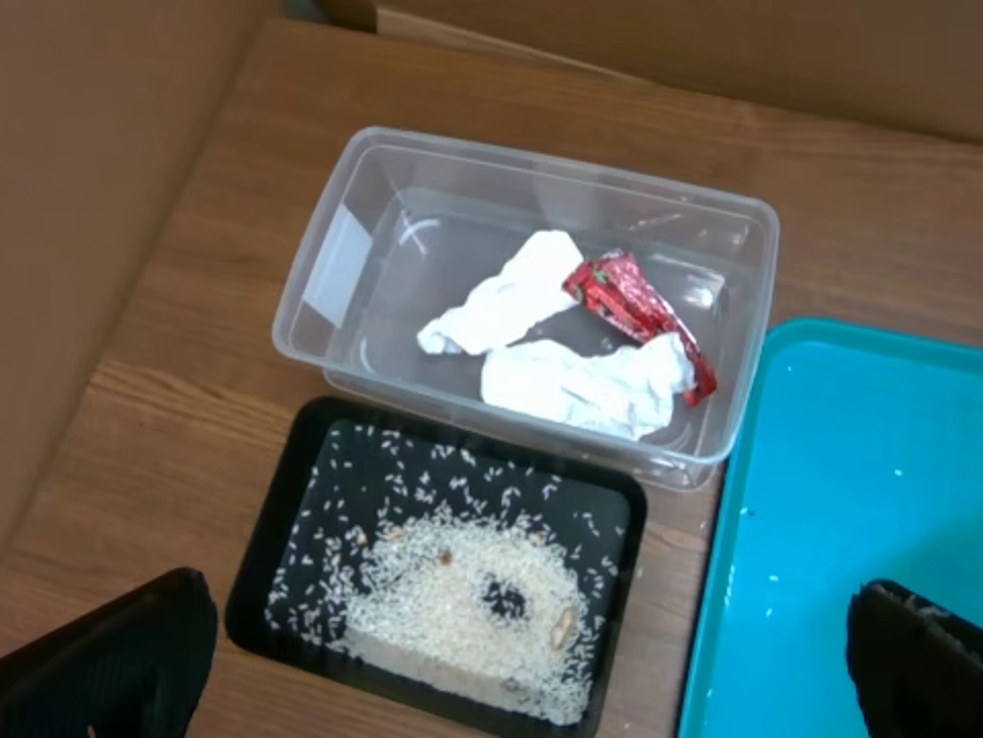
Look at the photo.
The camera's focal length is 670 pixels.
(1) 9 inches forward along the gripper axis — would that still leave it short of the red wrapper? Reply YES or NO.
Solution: YES.
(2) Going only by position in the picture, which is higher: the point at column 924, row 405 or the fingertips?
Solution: The point at column 924, row 405.
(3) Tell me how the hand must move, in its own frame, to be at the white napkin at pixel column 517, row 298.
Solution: 0.6 inches to the left; 4.2 inches down; 16.4 inches forward.
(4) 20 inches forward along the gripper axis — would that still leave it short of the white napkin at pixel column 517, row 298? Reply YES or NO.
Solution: NO.
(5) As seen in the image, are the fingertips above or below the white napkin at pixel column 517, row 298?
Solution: Below.
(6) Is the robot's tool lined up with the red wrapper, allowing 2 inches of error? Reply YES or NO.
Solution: NO.
